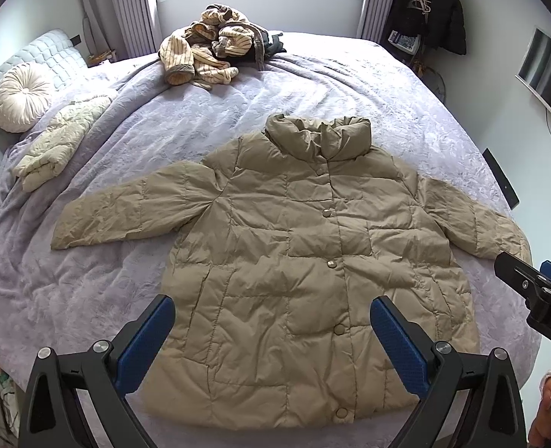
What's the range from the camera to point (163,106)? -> 26.6 inches
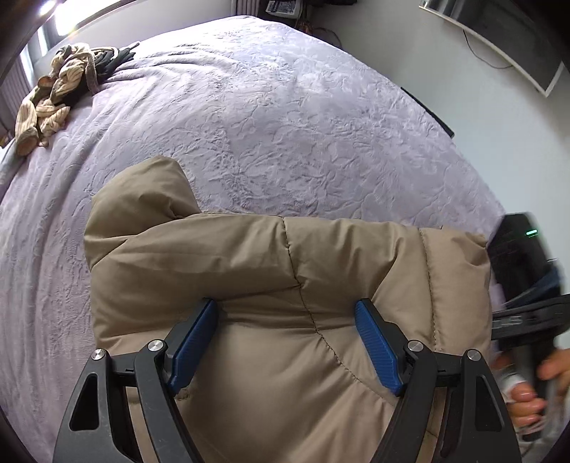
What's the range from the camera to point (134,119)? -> 12.2 inches
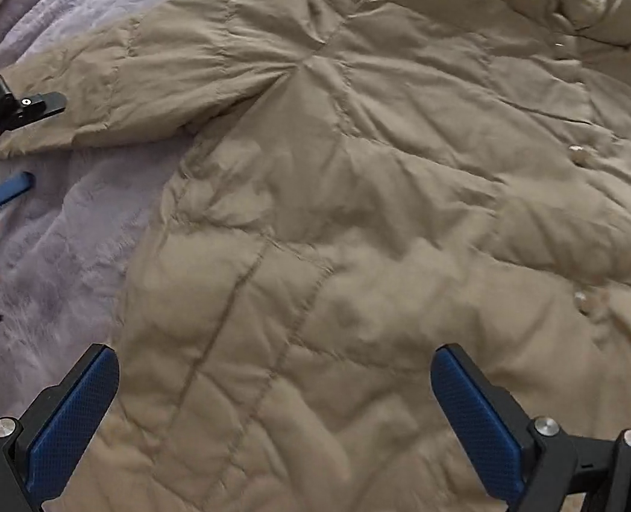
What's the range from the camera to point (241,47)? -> 9.9 inches
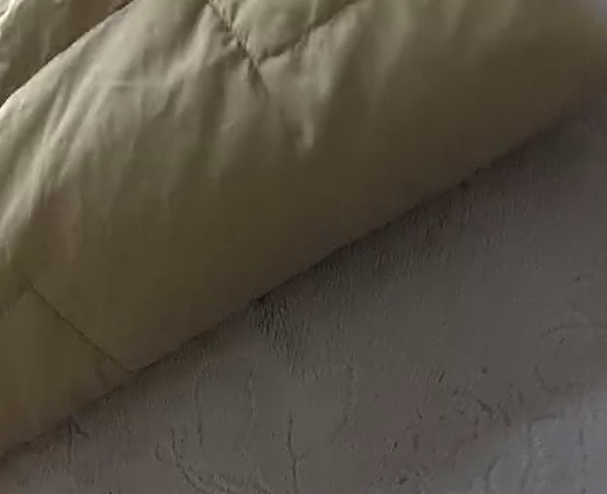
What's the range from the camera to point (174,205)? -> 5.4 inches
